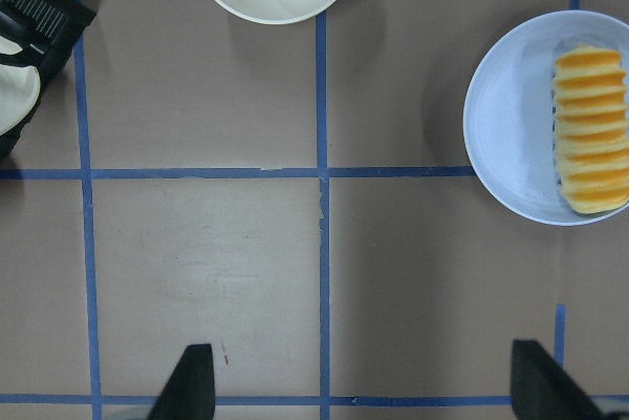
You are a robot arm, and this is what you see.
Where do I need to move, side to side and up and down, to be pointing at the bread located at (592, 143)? Right by 22.9cm, up by 5.8cm
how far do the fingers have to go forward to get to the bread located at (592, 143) Roughly 27.8cm
